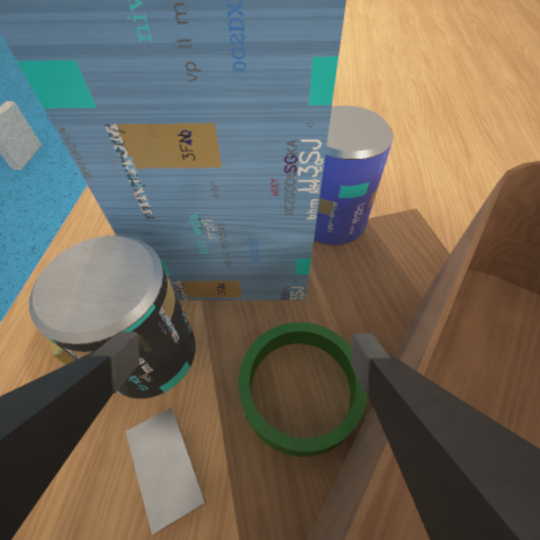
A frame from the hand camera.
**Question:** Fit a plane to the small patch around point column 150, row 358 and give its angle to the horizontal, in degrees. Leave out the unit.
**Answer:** 90

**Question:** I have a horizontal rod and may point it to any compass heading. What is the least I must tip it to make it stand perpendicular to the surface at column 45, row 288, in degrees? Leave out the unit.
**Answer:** 90

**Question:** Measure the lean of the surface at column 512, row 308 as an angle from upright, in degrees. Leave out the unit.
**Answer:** 90

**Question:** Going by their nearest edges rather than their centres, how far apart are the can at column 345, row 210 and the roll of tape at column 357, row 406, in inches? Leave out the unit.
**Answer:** 4

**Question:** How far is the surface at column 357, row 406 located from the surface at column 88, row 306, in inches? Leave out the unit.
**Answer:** 7

